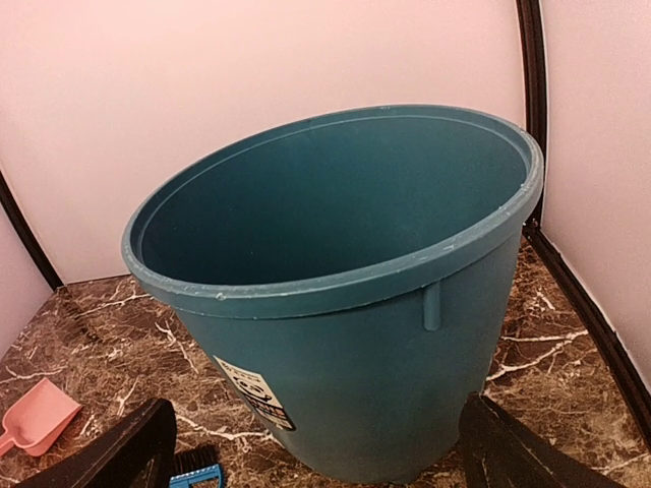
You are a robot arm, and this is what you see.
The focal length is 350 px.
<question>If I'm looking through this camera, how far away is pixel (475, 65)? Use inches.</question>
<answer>18.8</answer>
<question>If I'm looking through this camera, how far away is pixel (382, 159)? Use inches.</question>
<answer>12.0</answer>
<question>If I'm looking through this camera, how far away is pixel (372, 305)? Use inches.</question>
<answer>4.3</answer>
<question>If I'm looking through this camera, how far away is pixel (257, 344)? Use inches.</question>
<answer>5.0</answer>
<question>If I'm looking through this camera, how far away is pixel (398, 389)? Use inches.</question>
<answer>5.6</answer>
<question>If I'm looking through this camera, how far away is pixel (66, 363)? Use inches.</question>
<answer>19.8</answer>
